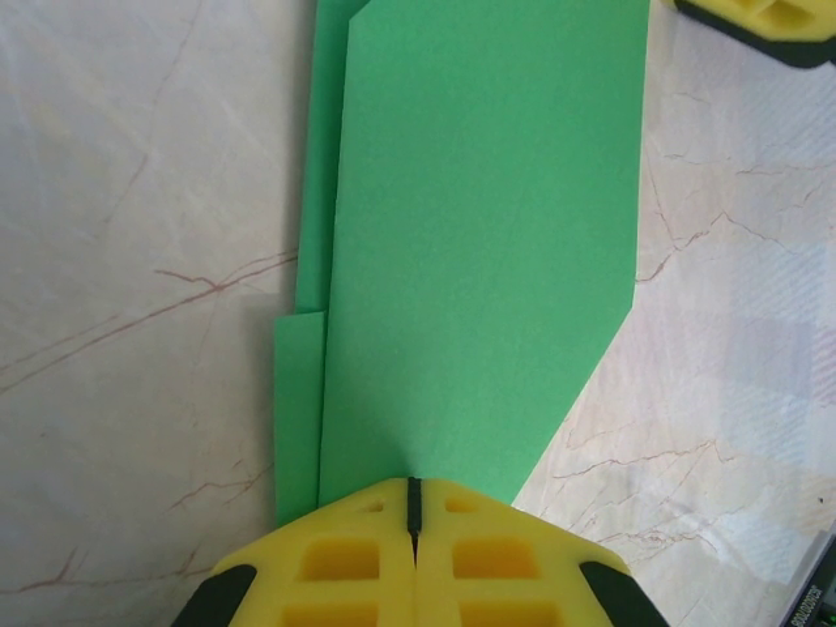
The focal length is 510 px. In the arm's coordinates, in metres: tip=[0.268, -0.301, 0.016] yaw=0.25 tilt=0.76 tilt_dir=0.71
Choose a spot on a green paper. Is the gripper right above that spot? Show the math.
Green paper: pixel (301, 333)
Going straight down, the gripper lands at: (403, 502)
Offset right in the picture: about -0.020 m
Offset up in the picture: about 0.034 m
Picture right, in the arm's axes = (cos(yaw), sin(yaw)) = (cos(0.25), sin(0.25)) = (0.969, 0.247)
Picture up, in the arm's axes = (-sin(yaw), cos(yaw)) = (-0.247, 0.969)
Move = offset right * picture right + offset up * picture up = -0.020 * (0.969, 0.247) + 0.034 * (-0.247, 0.969) = (-0.028, 0.028) m
New position = tip + move = (0.268, -0.301) + (-0.028, 0.028) = (0.240, -0.273) m
Length of the move = sqrt((-0.028)^2 + 0.028^2) = 0.040 m
Lined up (within 0.02 m)? 0.040 >= 0.02, so no
